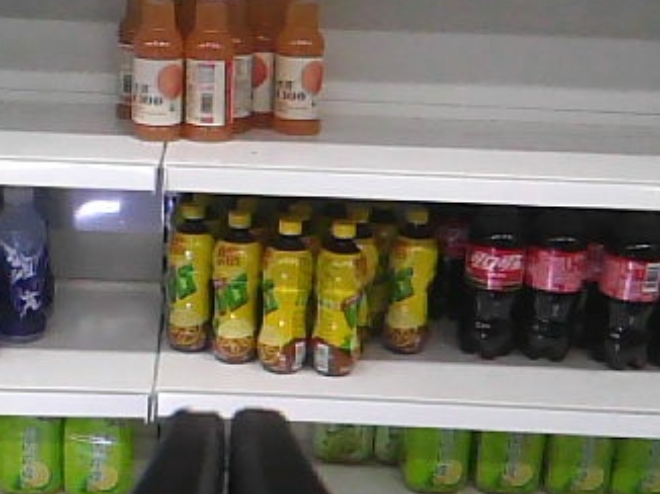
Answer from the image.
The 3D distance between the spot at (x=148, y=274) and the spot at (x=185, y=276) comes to 25.8 cm.
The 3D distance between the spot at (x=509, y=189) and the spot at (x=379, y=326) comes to 22.0 cm.
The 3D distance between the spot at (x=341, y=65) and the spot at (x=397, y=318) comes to 47.0 cm.
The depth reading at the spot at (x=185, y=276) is 132.4 cm.
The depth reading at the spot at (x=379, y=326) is 119.8 cm.
